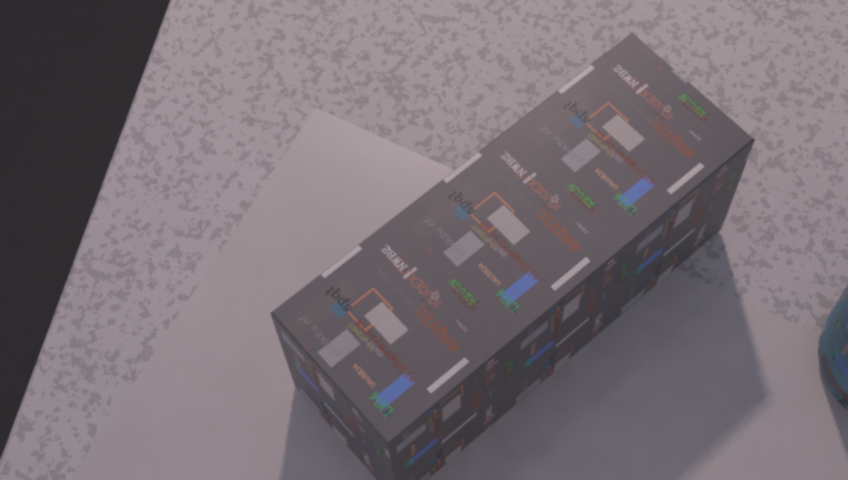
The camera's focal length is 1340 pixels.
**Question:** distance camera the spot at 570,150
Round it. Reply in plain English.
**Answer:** I'd say 53 cm.

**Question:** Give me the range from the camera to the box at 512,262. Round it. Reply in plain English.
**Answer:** Depth: 51 cm.

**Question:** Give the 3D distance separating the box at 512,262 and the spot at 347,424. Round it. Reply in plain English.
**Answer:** They're about 9 cm apart.

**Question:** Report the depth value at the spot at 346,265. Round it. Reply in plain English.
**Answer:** Roughly 52 cm.

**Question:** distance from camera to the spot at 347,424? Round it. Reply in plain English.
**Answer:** 53 cm.

